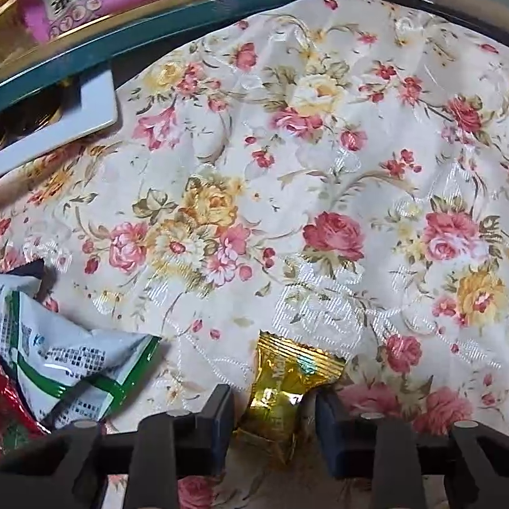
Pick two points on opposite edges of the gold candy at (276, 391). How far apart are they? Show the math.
True span ≈ 3.9 cm
Endpoints: (250, 435), (306, 344)
Span in pixels = √((306 − 250)² + (435 − 344)²) = 107 px
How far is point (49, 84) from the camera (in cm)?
19.8
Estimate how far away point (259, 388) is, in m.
0.14
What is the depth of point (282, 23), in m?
0.21
